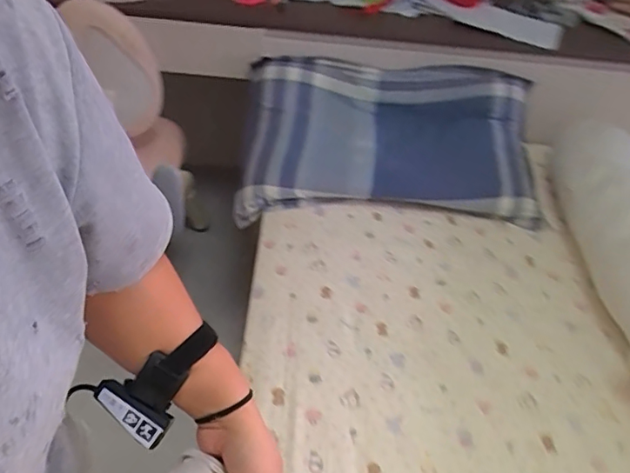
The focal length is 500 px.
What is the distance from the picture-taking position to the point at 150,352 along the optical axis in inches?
16.48

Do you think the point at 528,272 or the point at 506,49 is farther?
the point at 506,49

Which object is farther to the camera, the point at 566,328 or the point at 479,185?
the point at 479,185

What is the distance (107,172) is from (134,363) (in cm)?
19.9

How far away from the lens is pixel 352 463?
0.725m

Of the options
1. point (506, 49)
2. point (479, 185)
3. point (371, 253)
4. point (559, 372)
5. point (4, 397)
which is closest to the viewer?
point (4, 397)

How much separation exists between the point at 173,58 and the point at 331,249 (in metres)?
0.821

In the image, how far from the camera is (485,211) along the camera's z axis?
1139 mm

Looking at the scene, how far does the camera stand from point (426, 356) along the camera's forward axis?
0.875 m

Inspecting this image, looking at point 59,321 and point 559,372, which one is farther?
point 559,372

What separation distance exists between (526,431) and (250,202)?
0.713m

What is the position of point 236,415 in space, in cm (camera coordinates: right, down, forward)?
(-6.7, 15.2, 42.6)

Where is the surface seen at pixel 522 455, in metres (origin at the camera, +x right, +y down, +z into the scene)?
(0.316, 0.333, 0.762)

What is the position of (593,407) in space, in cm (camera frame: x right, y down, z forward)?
(45.8, 28.2, 82.4)

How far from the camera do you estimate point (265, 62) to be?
4.133 ft

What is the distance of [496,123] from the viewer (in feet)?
4.187

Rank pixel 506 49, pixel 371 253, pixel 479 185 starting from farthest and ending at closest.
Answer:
pixel 506 49
pixel 479 185
pixel 371 253

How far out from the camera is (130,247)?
13.96 inches

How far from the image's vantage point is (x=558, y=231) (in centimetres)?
112.9

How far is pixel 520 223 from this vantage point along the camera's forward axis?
115.0cm

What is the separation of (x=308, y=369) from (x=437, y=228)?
0.482 metres

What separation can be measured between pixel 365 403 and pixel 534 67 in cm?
106.2

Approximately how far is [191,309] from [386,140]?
876mm
